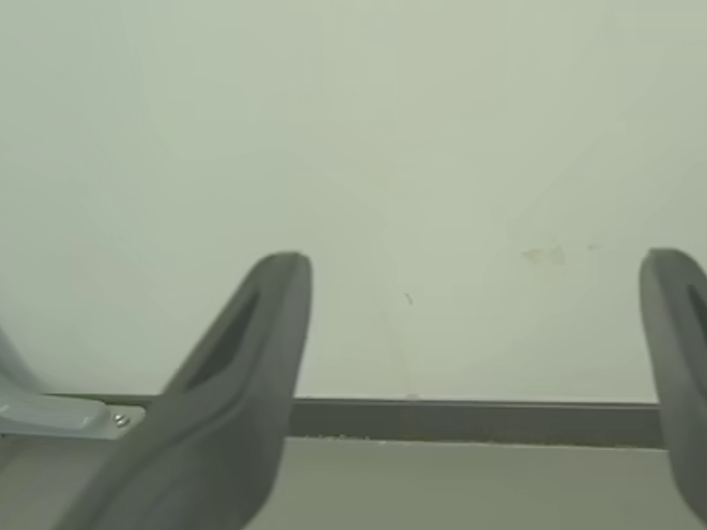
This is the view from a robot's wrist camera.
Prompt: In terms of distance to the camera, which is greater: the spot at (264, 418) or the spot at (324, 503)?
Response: The spot at (324, 503).

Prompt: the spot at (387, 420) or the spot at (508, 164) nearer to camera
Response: The spot at (508, 164).

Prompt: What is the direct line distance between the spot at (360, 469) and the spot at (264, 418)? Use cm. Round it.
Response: 73 cm.

